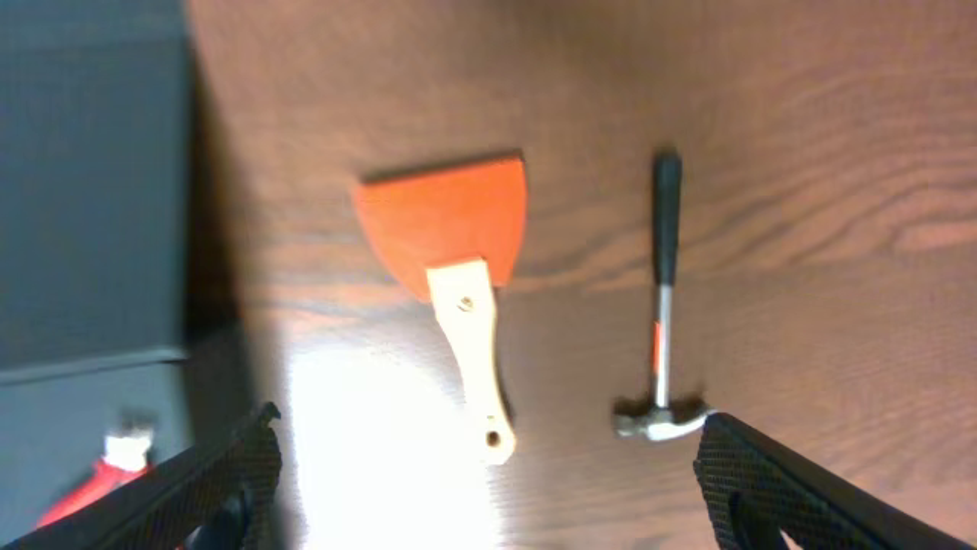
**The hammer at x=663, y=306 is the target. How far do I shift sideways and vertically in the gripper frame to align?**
The sideways and vertical offset from the gripper's axis to the hammer at x=663, y=306 is 11.3 centimetres right and 7.9 centimetres down.

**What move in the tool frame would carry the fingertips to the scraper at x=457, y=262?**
You'd move 1.7 centimetres left, 4.6 centimetres down and 20.0 centimetres forward.

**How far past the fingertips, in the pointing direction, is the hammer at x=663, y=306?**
Looks like 20.7 centimetres.

